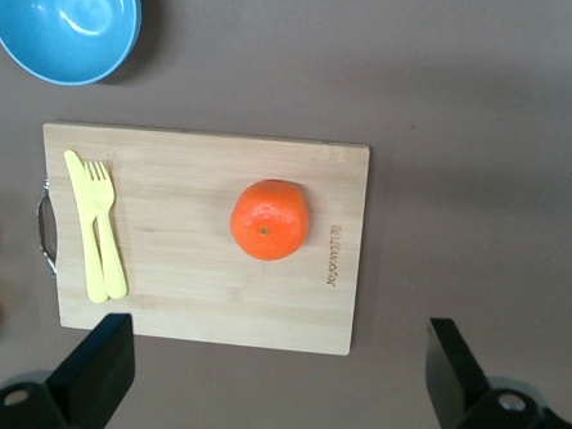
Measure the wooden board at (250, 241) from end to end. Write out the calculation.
Actual size: about 32.3 cm
Endpoints: (57, 227), (359, 250)
Size in pixels = sqrt((359 - 57)^2 + (250 - 227)^2) = 303 px
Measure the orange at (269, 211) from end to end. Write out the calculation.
Actual size: about 7.5 cm
Endpoints: (269, 180), (269, 260)
Size in pixels = 260 - 180 = 80 px
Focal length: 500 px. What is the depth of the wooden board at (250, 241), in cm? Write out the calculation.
Distance from the camera = focal length * actual size / size in pixels = 500 * 32.3 / 303 = 53.3 cm
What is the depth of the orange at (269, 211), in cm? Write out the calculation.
Distance from the camera = focal length * actual size / size in pixels = 500 * 7.5 / 80 = 46.9 cm
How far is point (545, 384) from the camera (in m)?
0.563
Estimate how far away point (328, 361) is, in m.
0.571
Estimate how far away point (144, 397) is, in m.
0.599
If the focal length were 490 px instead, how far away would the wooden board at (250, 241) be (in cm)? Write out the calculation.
Distance from the camera = focal length * actual size / size in pixels = 490 * 32.3 / 303 = 52.2 cm
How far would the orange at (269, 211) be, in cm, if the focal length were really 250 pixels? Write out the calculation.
Distance from the camera = focal length * actual size / size in pixels = 250 * 7.5 / 80 = 23.4 cm
